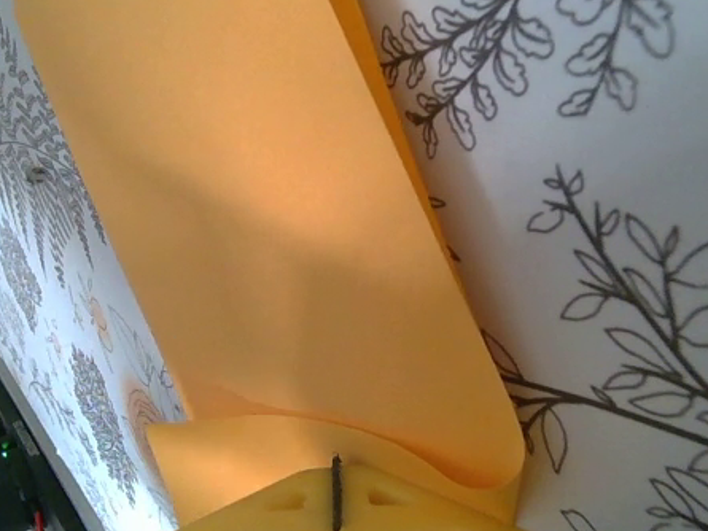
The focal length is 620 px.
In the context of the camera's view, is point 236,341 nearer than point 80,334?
Yes

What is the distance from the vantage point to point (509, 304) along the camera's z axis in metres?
0.062

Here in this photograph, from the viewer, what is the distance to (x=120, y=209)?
0.130 metres

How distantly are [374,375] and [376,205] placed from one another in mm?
24

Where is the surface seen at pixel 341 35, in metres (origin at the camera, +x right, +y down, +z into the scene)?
(-0.001, -0.025, 0.066)

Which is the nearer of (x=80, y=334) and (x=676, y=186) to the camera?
(x=676, y=186)

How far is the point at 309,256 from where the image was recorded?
0.083 meters

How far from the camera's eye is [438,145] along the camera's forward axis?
0.063 m

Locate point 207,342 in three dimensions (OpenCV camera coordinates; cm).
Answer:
(-2.8, 1.5, 11.7)

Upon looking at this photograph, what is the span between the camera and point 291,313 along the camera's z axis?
0.091m

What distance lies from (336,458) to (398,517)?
0.060 feet

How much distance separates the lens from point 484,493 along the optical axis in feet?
0.237

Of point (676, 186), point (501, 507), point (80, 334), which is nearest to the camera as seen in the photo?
point (676, 186)

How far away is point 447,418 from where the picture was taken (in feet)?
0.241

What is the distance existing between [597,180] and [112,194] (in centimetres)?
10.8

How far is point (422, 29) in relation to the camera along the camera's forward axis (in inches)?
2.38

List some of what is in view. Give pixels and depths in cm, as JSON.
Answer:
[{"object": "folded orange paper sheet", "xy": [247, 199], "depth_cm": 9.0}, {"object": "floral table", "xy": [613, 120], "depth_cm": 4.9}]
